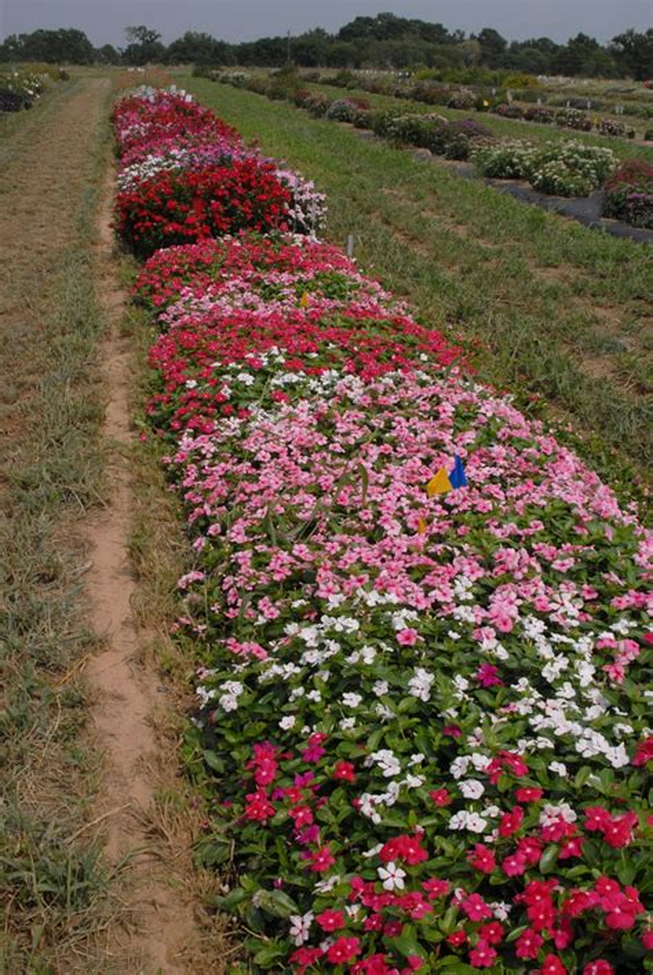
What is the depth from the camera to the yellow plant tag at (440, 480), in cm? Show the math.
Opposite edges: (425, 490), (451, 483)
True size parallel to the image plane ≈ 12.2 cm
Apparent size = sqrt((451 - 425)^2 + (490 - 483)^2) = 27 px
Focal length ≈ 770 px
Depth = focal length * true size / apparent size = 770 * 12.2 / 27 = 347.9 cm
